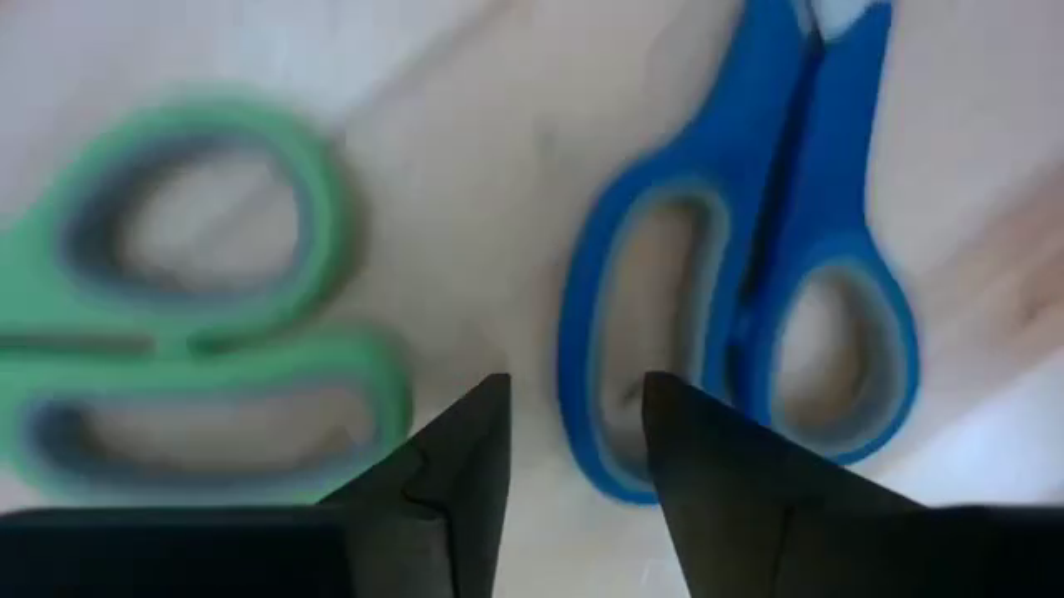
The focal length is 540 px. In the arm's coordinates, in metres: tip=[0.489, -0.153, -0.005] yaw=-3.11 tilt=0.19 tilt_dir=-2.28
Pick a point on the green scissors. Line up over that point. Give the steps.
Green scissors: at (72, 298)
Going straight down, the gripper lands at: (585, 398)
Gap right in the picture ≈ -0.089 m
Gap up in the picture ≈ 0.024 m
Picture right, in the arm's axes = (cos(yaw), sin(yaw)) = (cos(-3.11), sin(-3.11)) = (-1.000, -0.032)
Picture up, in the arm's axes = (-sin(yaw), cos(yaw)) = (0.032, -1.000)
Move = gap right · picture right + gap up · picture up = -0.089 · (-1.000, -0.032) + 0.024 · (0.032, -1.000) = (0.090, -0.021) m
New position = tip + move = (0.489, -0.153) + (0.090, -0.021) = (0.579, -0.174) m
Length of the move = √(0.090² + (-0.021)²) = 0.092 m
Already lined up (within 0.02 m)? 0.092 ≥ 0.02, so no
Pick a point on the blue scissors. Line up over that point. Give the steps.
Blue scissors: at (762, 160)
Going straight down, the gripper lands at: (585, 398)
Gap right in the picture ≈ 0.033 m
Gap up in the picture ≈ 0.047 m
Picture right, in the arm's axes = (cos(yaw), sin(yaw)) = (cos(-3.11), sin(-3.11)) = (-1.000, -0.032)
Picture up, in the arm's axes = (-sin(yaw), cos(yaw)) = (0.032, -1.000)
Move = gap right · picture right + gap up · picture up = 0.033 · (-1.000, -0.032) + 0.047 · (0.032, -1.000) = (-0.031, -0.048) m
New position = tip + move = (0.489, -0.153) + (-0.031, -0.048) = (0.458, -0.201) m
Length of the move = √((-0.031)² + (-0.048)²) = 0.057 m
Already lined up (within 0.02 m)? 0.057 ≥ 0.02, so no
